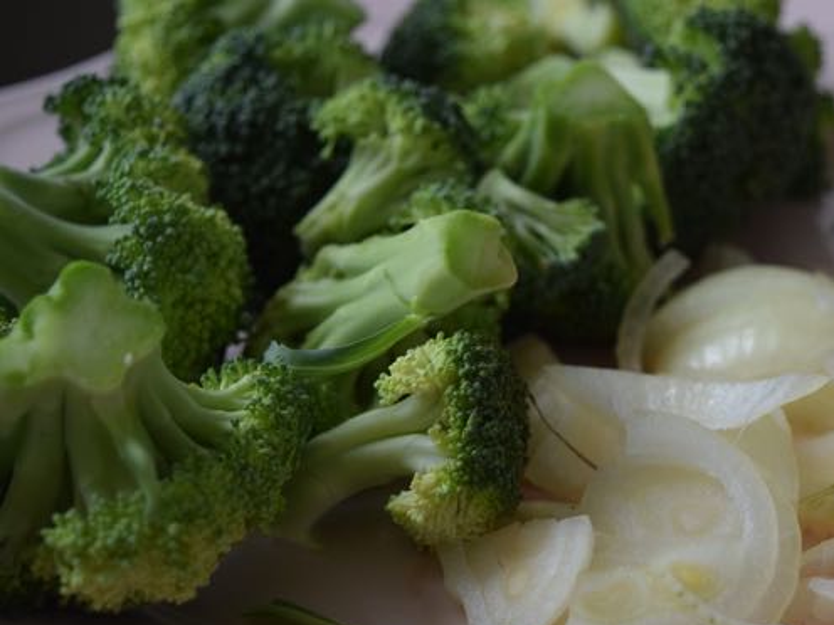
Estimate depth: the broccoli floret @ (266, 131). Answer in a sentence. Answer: It's 426 mm away.
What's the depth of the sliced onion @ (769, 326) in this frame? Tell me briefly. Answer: Looks like 412 mm.
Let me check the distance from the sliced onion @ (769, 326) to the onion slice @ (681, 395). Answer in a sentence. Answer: I get 31 mm.
